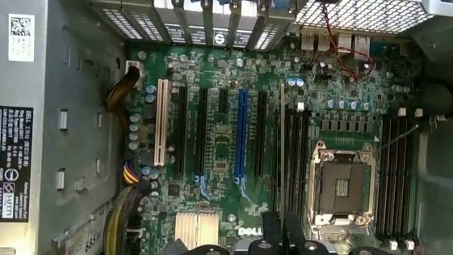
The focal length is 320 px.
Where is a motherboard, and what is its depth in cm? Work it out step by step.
Pixel: (216, 114)
Edge pixels: (125, 157), (379, 151)
Size in the image = sqrt((379 - 125)^2 + (157 - 151)^2) = 254 px
True size: about 28.0 cm
Distance = focal length * true size / size in the image = 320 * 28.0 / 254 = 35.3 cm
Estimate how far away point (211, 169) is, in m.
0.341
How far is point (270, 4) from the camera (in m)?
0.231
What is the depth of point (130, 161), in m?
0.311
